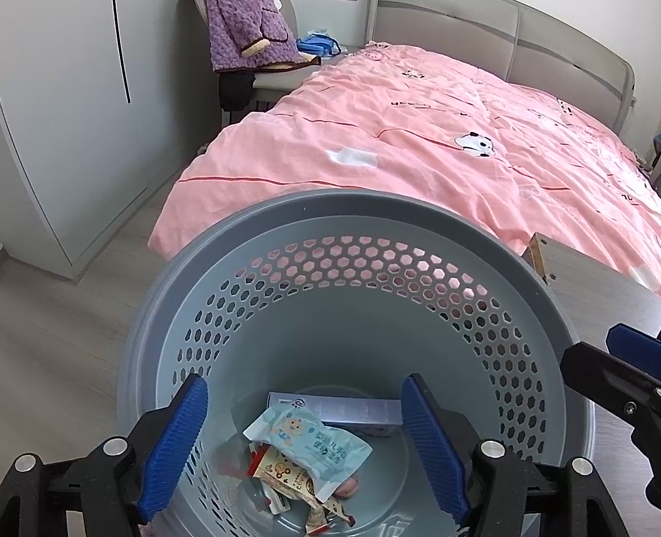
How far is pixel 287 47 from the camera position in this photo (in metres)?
1.19

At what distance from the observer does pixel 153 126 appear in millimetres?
1171

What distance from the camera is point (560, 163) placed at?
64.8cm

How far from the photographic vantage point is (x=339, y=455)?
283 mm

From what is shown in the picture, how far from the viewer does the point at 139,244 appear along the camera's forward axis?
110.1cm

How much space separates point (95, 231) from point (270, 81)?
2.880 ft

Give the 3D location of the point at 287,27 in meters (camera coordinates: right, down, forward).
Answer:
(-0.167, -1.096, 1.217)

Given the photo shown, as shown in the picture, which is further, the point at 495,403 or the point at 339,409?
the point at 339,409

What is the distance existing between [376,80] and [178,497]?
1.04 m

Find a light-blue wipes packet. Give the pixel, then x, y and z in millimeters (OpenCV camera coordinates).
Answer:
(314, 440), at (-14, 163, 288)

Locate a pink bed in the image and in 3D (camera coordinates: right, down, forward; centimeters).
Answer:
(466, 122), at (31.5, -34.0, 67.6)

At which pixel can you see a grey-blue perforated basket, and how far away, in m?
(357, 204), 0.240 m

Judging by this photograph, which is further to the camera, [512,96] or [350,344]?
[512,96]

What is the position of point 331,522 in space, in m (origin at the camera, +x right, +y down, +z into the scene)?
(0.006, 0.260, 0.272)

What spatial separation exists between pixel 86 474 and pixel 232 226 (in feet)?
0.53

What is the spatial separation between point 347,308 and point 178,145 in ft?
4.73

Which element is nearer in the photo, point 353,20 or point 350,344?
point 350,344

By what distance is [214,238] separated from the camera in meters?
0.19

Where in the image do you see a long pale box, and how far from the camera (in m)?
(346,410), 0.336 m

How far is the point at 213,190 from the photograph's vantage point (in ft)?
1.54

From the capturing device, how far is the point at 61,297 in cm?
89.1
